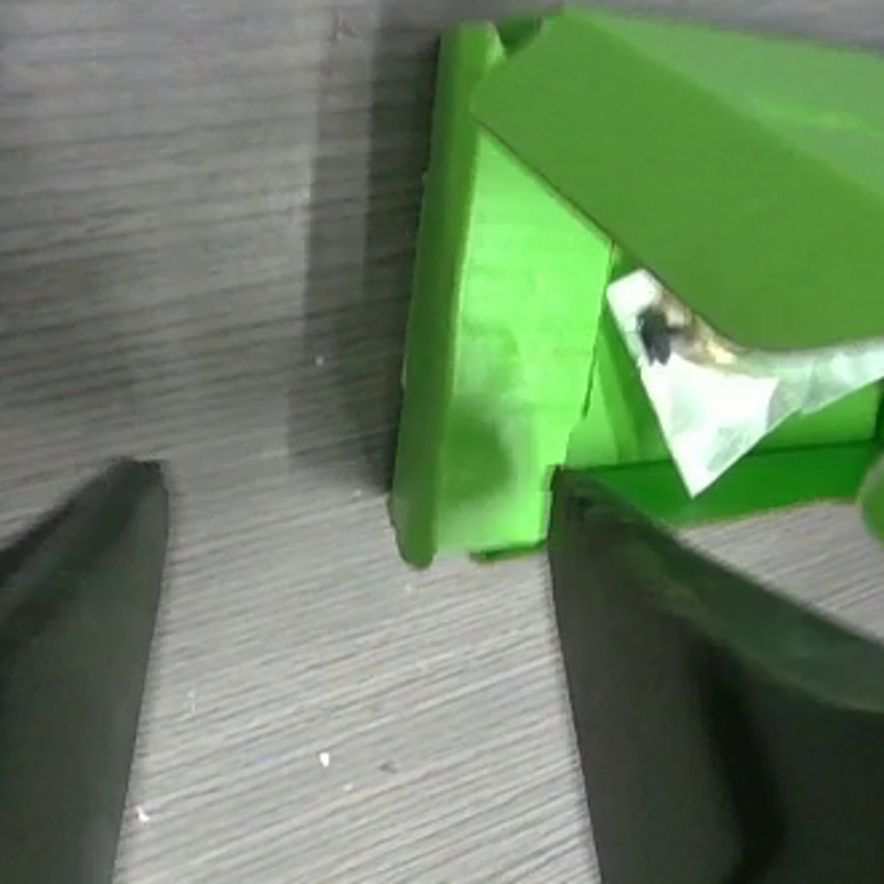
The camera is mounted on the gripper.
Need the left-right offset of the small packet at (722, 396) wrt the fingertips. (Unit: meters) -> Right by 0.068 meters.
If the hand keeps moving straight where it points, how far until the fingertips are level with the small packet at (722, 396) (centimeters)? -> 3.9 centimeters.
